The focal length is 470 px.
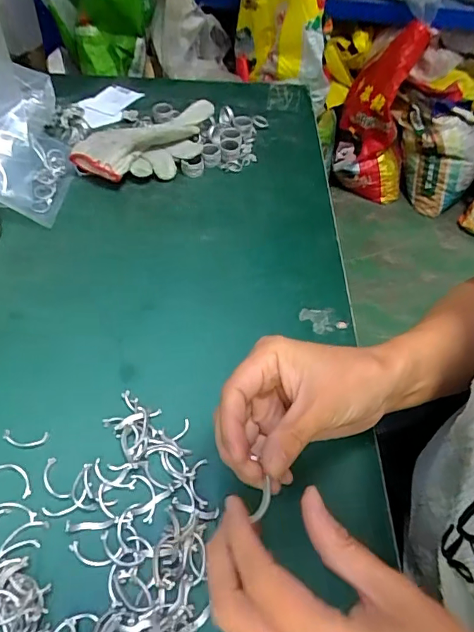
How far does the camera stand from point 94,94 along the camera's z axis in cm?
68.8

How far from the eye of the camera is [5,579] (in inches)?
11.65

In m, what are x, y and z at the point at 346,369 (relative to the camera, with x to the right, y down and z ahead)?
(0.063, 0.031, 0.268)

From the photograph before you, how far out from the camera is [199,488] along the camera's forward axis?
34.3 cm

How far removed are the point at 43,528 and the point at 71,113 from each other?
1.753ft

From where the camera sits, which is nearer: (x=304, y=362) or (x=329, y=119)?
(x=304, y=362)

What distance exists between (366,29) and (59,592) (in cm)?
170.7

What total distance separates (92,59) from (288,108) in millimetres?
1158

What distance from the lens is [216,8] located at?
1505 mm

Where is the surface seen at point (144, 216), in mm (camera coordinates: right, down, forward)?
(-107, -114, 537)

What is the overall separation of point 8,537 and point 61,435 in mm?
76

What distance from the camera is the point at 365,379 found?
265 millimetres

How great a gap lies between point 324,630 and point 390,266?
1.504m

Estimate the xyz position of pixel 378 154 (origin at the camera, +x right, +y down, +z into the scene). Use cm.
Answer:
(50.4, -57.7, 165.8)

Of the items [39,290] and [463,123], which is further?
[463,123]

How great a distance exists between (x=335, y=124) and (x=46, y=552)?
166.7 centimetres

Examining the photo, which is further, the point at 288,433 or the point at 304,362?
the point at 304,362

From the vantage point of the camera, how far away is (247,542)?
0.648 ft

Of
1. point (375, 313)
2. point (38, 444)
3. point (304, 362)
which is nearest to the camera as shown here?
point (304, 362)

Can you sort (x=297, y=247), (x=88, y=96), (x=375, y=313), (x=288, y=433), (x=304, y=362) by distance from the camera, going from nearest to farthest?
(x=288, y=433) < (x=304, y=362) < (x=297, y=247) < (x=88, y=96) < (x=375, y=313)

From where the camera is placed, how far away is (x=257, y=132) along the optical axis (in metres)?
0.647

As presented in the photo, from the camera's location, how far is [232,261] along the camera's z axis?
0.498 metres

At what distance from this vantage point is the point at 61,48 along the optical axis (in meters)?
1.567
